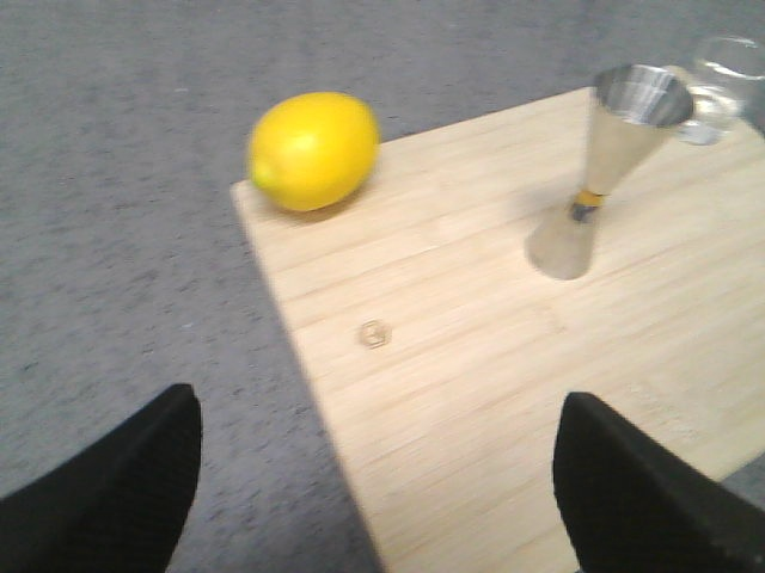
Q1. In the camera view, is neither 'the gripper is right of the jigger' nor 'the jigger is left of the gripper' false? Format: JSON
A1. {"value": "no"}

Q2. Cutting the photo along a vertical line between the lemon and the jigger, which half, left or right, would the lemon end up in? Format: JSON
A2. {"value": "left"}

